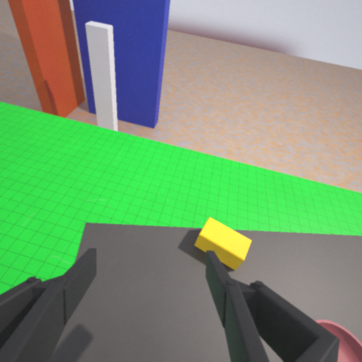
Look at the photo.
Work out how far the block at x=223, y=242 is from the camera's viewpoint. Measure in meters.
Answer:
Roughly 0.305 meters from the viewpoint.
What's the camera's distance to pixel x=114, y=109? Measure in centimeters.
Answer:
The camera is 131.7 centimeters from pixel x=114, y=109.
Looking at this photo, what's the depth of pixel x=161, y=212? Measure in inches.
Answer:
That's 14.4 inches.
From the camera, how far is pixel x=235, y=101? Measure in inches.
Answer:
Somewhere near 92.6 inches.
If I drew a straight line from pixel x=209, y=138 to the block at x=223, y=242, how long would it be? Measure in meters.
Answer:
Approximately 1.579 meters.
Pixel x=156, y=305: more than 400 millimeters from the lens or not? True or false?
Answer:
False
